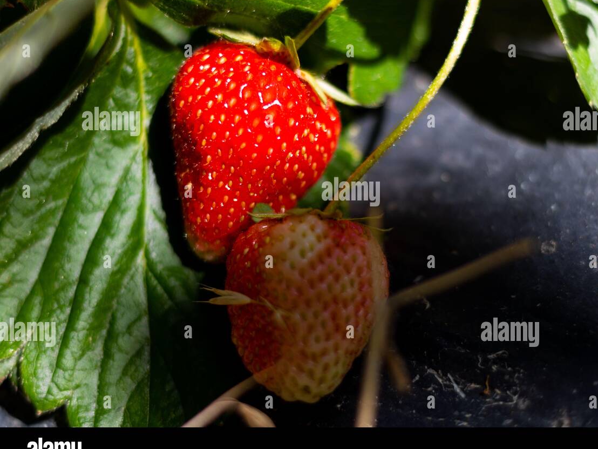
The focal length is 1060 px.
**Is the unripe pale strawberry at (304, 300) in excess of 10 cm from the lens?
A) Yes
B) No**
A

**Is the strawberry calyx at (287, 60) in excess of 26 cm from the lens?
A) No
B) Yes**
A

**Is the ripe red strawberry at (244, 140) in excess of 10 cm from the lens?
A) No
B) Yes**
B

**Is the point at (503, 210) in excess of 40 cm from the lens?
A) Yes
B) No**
B

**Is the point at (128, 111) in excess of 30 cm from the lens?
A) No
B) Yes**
A

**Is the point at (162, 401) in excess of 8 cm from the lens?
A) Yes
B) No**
A

